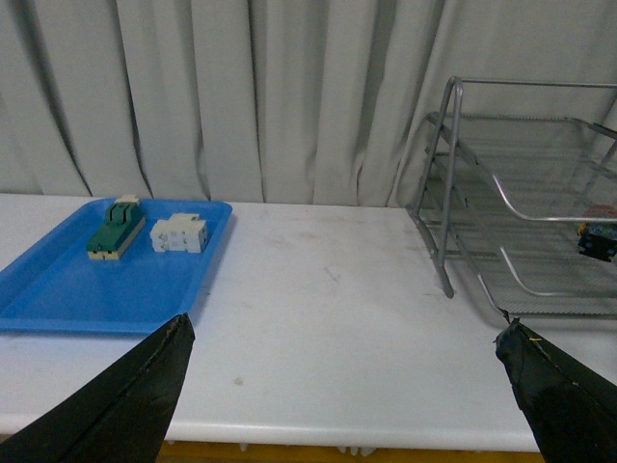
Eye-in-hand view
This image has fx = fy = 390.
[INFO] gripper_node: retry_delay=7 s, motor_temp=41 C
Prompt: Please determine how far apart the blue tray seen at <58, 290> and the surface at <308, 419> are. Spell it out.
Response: thirty-eight centimetres

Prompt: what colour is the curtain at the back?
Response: The curtain is light grey.

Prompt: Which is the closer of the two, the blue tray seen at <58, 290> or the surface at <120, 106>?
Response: the blue tray seen at <58, 290>

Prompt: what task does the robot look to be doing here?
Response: Sorting or moving small items on a table

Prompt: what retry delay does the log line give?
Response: 7 s

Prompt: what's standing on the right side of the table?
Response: A two-tier metal rack

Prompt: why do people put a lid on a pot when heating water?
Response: A lid keeps heat in, so the water boils faster.

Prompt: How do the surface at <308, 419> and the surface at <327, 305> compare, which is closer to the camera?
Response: the surface at <308, 419>

